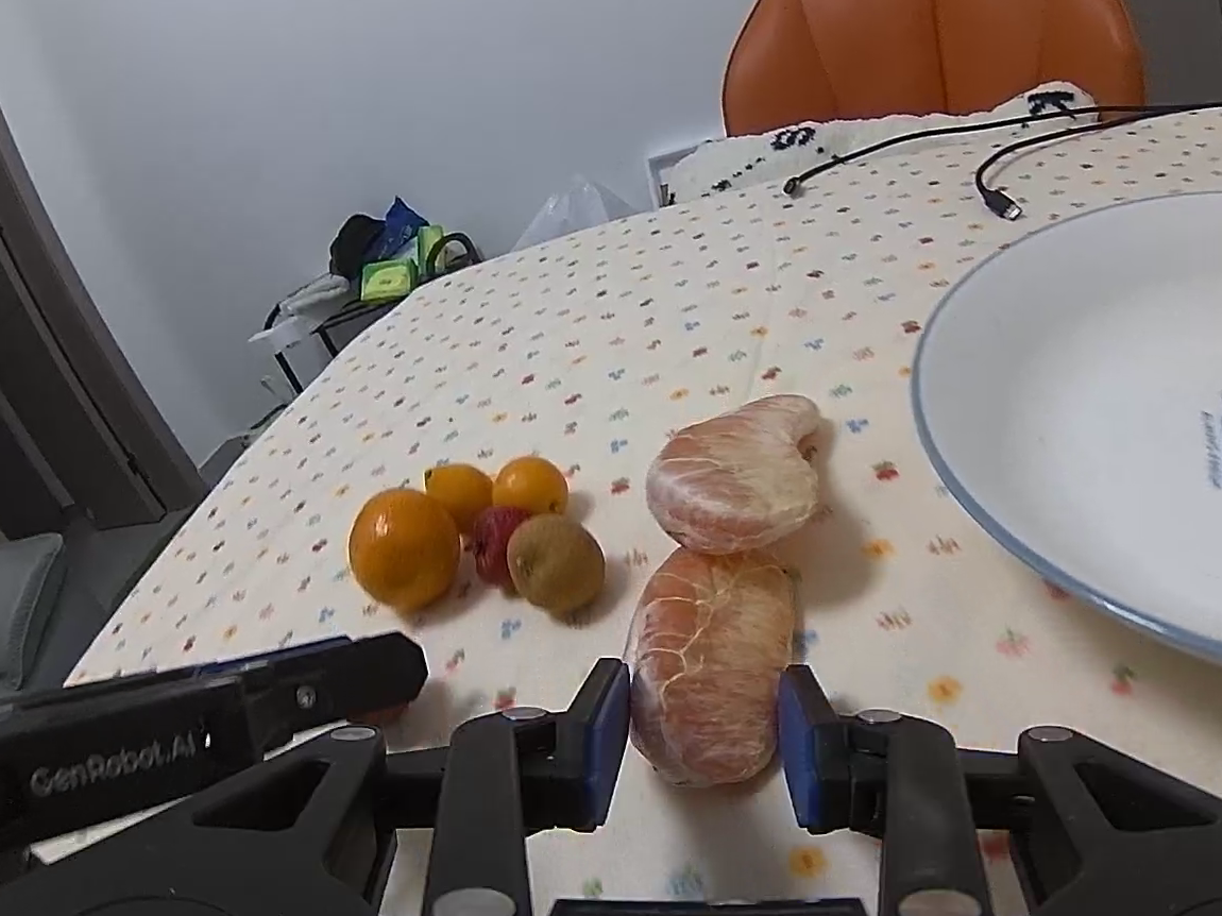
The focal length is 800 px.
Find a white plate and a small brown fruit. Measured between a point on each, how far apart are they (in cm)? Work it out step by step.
White plate: at (1090, 367), depth ≈ 21.7 cm
Small brown fruit: at (554, 554), depth ≈ 21.0 cm
Difference in the image plane ≈ 16.5 cm
Depth difference = 21.7 - 21.0 = 0.7 cm
Total distance = √(difference in the image plane² + depth difference²) = √(16.5² + 0.7²) = 16.5 cm
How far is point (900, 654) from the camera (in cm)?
17.5
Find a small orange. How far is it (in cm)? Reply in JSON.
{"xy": [406, 549], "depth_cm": 22.7}
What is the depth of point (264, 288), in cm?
207.2
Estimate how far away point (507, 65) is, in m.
1.589
